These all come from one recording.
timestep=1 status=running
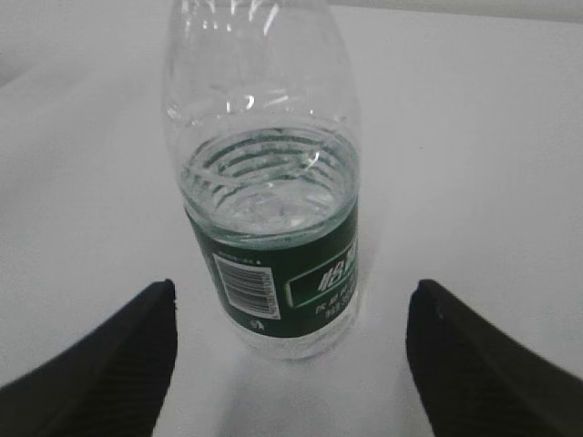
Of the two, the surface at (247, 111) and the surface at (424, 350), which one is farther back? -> The surface at (247, 111) is more distant.
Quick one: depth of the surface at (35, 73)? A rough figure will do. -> It's 40 centimeters away.
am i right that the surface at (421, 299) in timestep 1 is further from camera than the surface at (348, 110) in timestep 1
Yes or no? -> no
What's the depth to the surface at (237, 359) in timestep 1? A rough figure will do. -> The camera is 19 centimeters from the surface at (237, 359) in timestep 1.
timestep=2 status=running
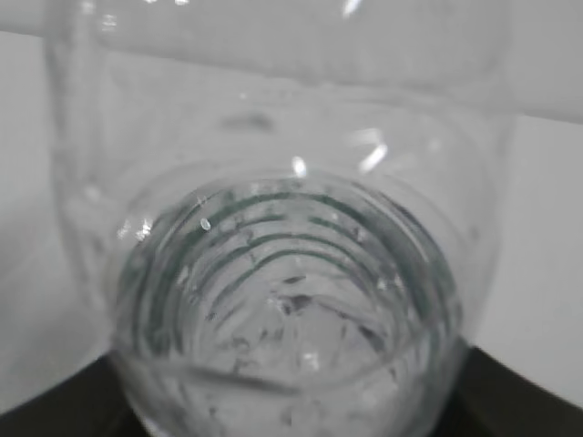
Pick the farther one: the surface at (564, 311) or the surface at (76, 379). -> The surface at (564, 311) is deeper.
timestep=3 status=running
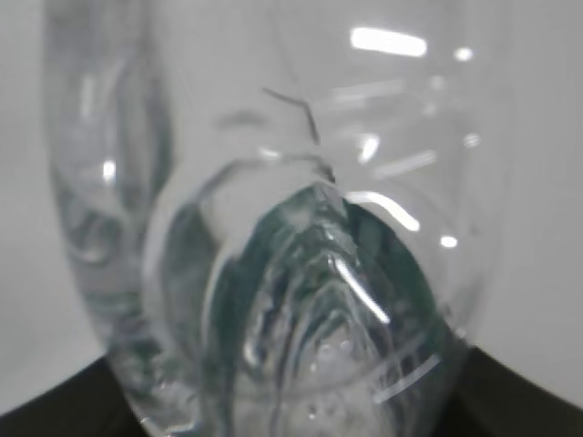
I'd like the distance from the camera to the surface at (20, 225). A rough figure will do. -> It's roughly 21 centimeters from the lens.
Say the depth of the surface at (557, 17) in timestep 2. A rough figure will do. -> 42 centimeters.
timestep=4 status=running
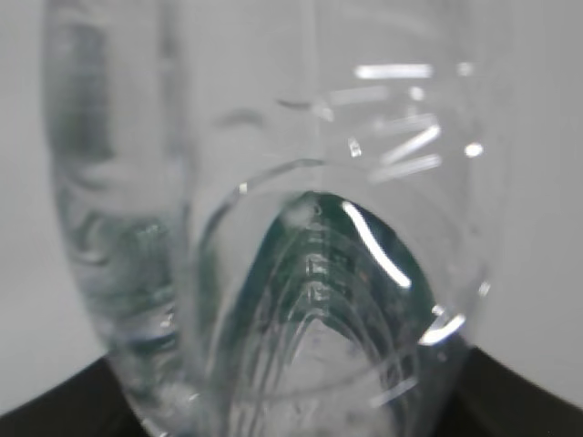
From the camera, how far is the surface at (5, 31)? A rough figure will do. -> Estimated at 20 centimeters.
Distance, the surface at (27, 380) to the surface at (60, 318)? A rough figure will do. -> That's roughly 4 centimeters.
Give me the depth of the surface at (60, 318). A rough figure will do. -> The camera is 26 centimeters from the surface at (60, 318).
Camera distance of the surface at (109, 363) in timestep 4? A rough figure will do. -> The depth is 8 centimeters.
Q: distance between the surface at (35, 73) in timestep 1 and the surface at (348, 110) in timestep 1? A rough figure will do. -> About 28 centimeters apart.
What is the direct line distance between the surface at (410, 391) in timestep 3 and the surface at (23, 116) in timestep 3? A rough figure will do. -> I'd say 21 centimeters.
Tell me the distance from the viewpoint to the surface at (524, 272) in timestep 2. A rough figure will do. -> Approximately 31 centimeters.
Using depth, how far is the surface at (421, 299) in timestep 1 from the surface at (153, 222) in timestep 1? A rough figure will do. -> It comes to 18 centimeters.
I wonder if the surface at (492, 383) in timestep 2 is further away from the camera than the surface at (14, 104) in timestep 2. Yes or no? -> no
